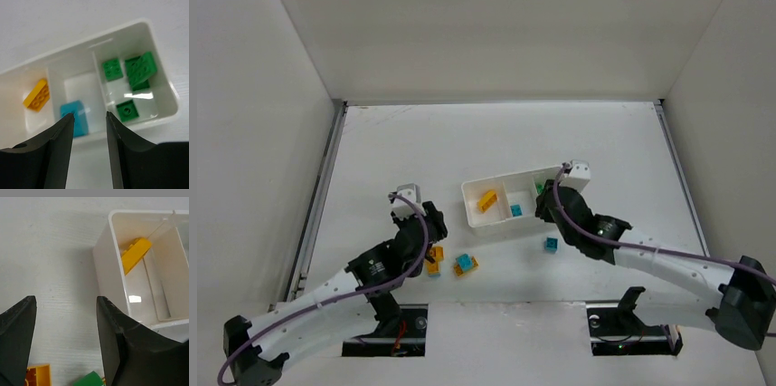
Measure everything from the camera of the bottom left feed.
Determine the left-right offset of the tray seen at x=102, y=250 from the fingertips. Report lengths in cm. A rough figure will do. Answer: Right: 4 cm.
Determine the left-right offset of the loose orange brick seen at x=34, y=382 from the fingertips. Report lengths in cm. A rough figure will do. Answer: Left: 4 cm.
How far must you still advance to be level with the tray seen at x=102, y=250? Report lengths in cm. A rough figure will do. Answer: Approximately 13 cm.
